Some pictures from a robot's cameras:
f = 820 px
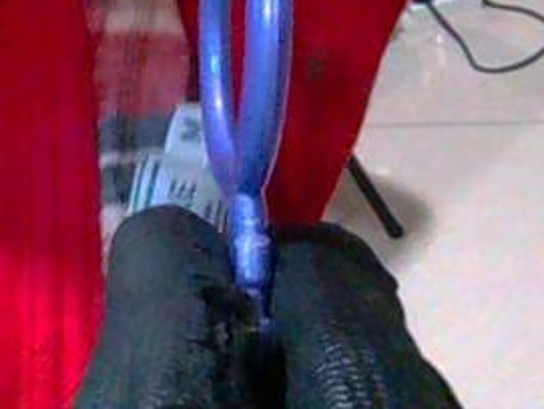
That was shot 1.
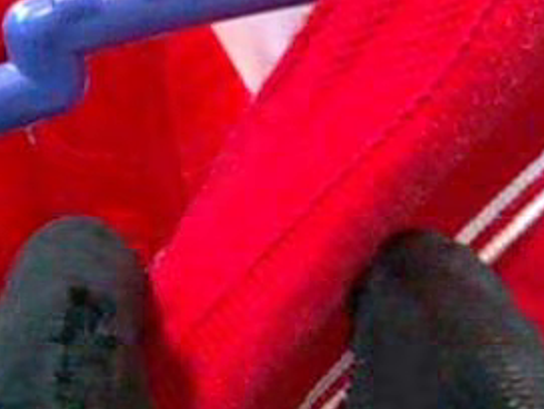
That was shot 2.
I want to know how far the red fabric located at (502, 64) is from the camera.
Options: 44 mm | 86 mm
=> 86 mm
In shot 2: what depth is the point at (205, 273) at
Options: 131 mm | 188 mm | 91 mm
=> 91 mm
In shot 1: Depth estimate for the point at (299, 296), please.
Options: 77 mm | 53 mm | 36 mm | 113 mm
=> 77 mm
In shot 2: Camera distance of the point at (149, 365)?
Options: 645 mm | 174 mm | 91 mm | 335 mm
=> 91 mm
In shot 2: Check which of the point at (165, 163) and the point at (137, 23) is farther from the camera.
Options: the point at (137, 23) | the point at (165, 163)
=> the point at (165, 163)
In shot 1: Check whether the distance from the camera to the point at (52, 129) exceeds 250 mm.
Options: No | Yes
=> No
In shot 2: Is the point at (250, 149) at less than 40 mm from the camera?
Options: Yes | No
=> No
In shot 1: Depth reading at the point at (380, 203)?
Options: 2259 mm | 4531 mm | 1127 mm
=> 1127 mm
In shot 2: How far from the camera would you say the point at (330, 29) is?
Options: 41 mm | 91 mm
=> 91 mm
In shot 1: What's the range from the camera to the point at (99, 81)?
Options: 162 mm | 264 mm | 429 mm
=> 162 mm
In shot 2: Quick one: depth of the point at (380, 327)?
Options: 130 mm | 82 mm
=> 82 mm
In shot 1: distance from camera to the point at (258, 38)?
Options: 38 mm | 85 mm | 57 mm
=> 85 mm
